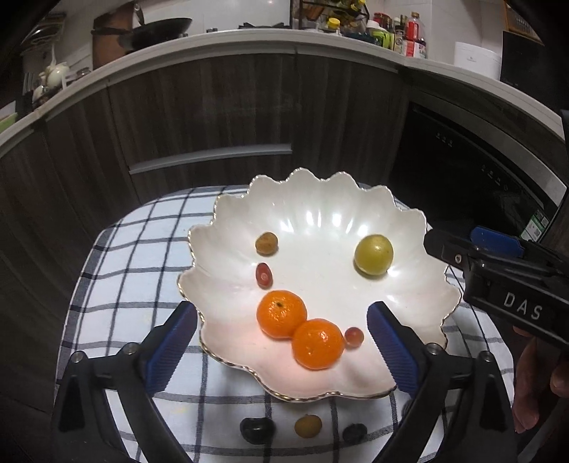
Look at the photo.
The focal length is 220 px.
Ignoring left and right, is the dark fruit at (257,430) up or down from the checked cloth at (142,256) in the picture? Answer: Down.
Moving the checked cloth at (142,256) horizontally to reach the scalloped bowl at (409,228): right or left? Answer: Right.
From where the camera sits, is the checked cloth at (142,256) farther or closer than the dark fruit at (257,430)? Answer: Farther.
Look at the scalloped bowl at (409,228): is the brown fruit at (266,243) to its left or its right in the photo? Answer: Left.
Is the dark fruit at (257,430) positioned on the right or on the left of the scalloped bowl at (409,228), as seen in the image? Answer: Left.
To reach the scalloped bowl at (409,228) in this image, which way should the dark fruit at (257,430) go vertically? Answer: Up.
To reach the red grape, which way would the scalloped bowl at (409,228) need to slide across the image, right or left? Answer: Left.
Is the brown fruit at (266,243) positioned on the right or on the left of the small red fruit at (354,336), as seen in the image? Answer: Left.
